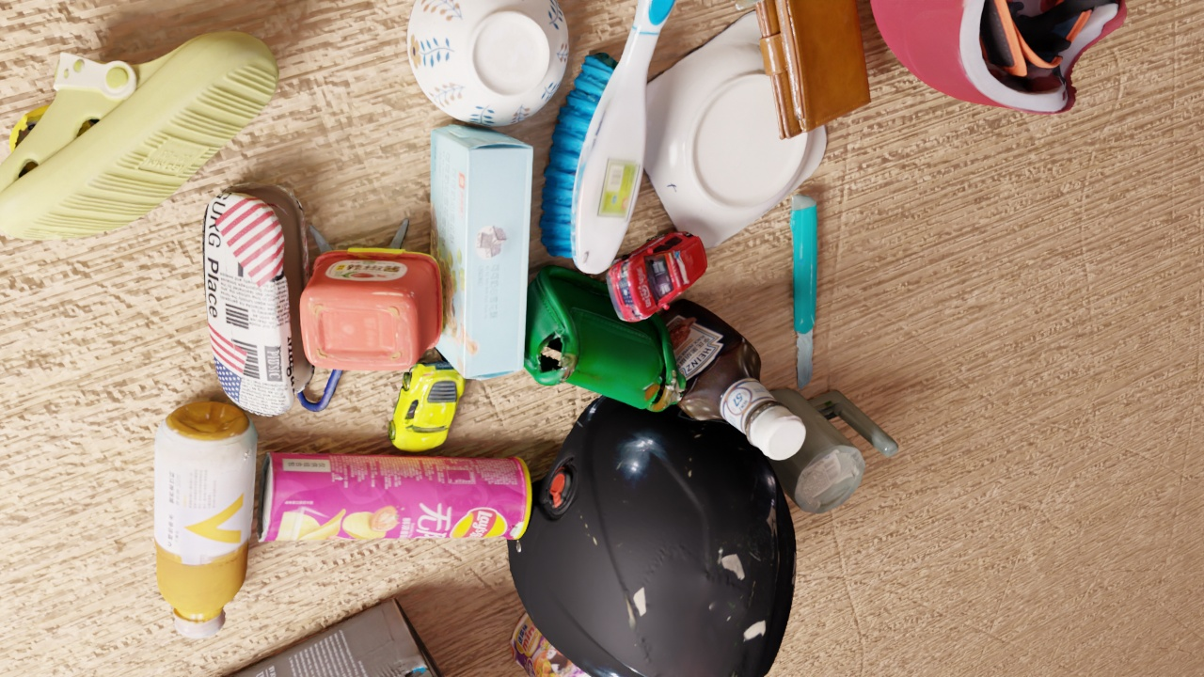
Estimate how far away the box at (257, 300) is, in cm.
59.0
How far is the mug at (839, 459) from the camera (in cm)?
85.1
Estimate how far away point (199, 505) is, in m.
0.62
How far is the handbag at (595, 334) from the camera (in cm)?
69.1
